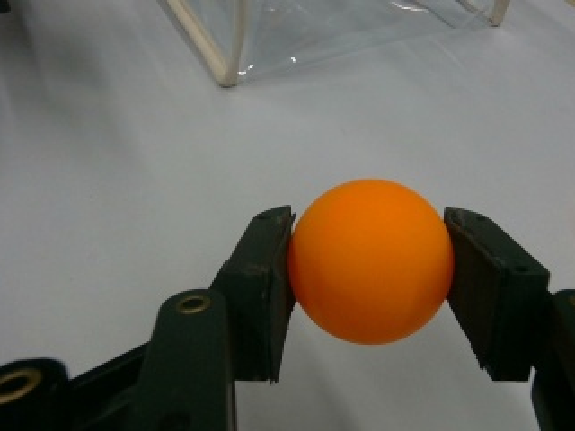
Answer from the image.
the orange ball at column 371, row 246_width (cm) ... 4
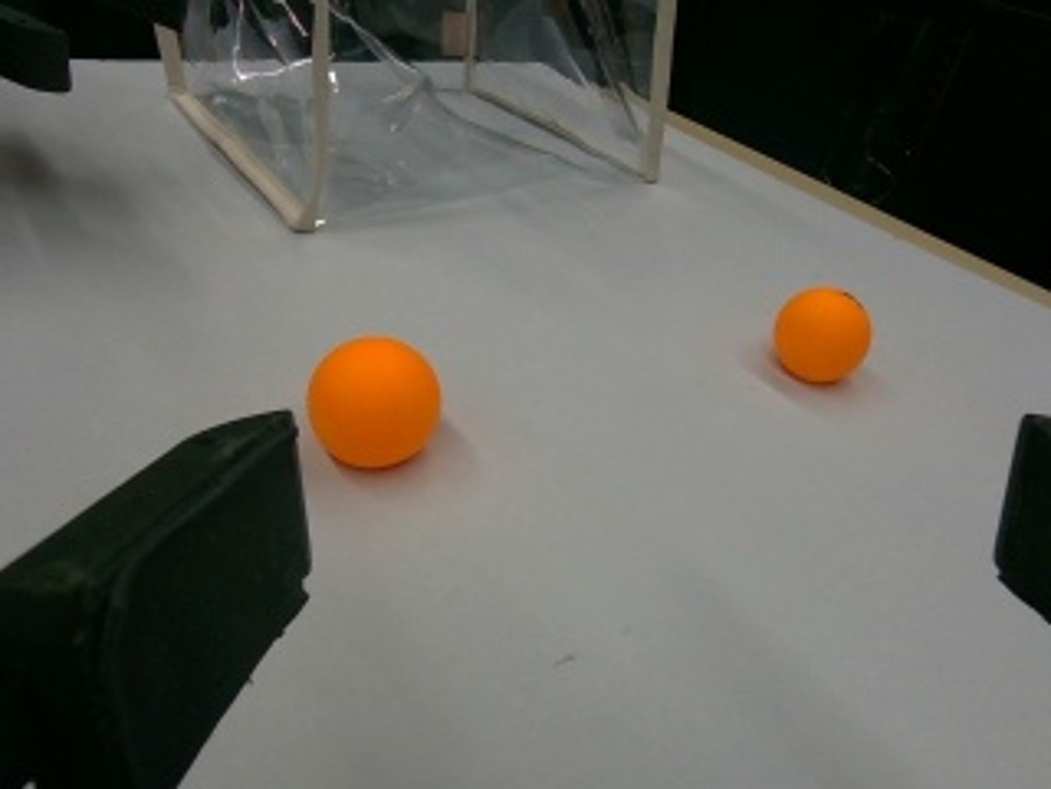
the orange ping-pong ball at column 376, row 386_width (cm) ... 4
